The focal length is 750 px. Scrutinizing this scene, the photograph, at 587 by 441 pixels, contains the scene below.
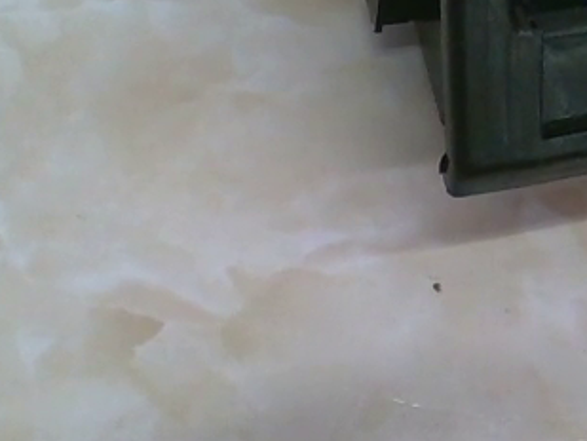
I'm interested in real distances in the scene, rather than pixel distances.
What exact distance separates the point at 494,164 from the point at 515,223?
0.042m

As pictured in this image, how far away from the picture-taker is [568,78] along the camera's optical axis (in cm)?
11.9

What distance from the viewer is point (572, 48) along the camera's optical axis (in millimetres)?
117

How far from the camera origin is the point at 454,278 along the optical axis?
15.5 centimetres

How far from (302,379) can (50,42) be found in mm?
93

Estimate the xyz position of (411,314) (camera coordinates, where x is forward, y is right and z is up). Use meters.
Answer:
(0.152, 0.024, -0.019)

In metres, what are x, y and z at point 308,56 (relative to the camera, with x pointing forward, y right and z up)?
(0.175, 0.004, 0.037)

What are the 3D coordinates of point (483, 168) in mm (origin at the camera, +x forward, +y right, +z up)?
(122, 31, 9)

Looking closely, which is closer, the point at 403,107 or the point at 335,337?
the point at 335,337

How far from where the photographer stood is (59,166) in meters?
0.165

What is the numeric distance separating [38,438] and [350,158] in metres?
0.083

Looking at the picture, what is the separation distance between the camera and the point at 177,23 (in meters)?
0.178

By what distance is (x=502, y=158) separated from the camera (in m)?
0.121

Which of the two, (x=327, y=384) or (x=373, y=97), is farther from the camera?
(x=373, y=97)

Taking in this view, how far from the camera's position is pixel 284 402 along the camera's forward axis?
0.477 ft

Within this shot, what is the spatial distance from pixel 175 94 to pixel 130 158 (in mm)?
18

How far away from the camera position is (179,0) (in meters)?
0.181

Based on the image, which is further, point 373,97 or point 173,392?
point 373,97

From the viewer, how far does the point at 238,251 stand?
0.157m

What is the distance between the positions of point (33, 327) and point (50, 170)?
0.034m
